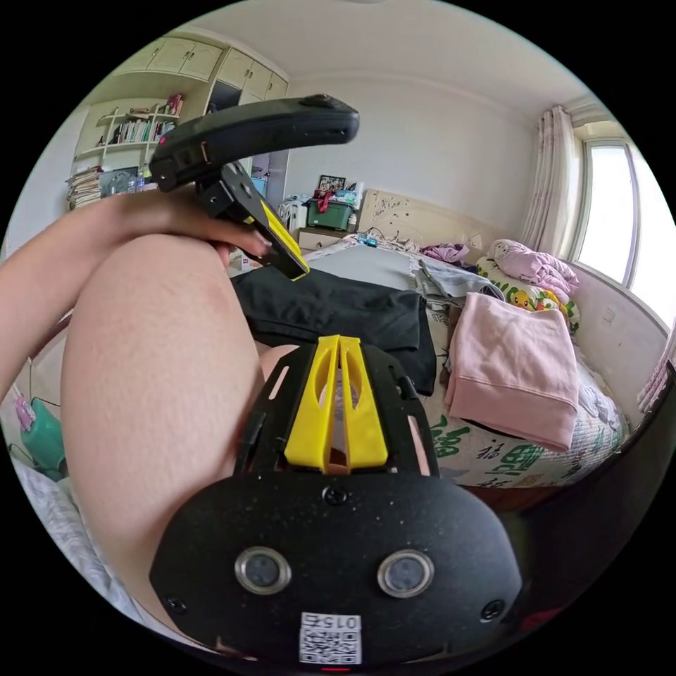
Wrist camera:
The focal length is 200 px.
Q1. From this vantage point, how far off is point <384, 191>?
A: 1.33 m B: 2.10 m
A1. B

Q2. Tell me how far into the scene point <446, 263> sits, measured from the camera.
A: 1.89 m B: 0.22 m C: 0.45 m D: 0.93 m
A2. A

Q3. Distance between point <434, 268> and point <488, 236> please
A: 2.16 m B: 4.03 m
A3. A

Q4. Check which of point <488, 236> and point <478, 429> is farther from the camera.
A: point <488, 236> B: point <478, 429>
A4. A

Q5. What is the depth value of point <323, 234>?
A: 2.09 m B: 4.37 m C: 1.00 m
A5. A

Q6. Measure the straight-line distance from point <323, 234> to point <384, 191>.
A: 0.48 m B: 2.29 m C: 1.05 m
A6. C

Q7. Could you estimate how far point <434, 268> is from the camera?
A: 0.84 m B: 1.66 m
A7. A

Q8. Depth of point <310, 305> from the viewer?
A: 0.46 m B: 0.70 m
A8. A

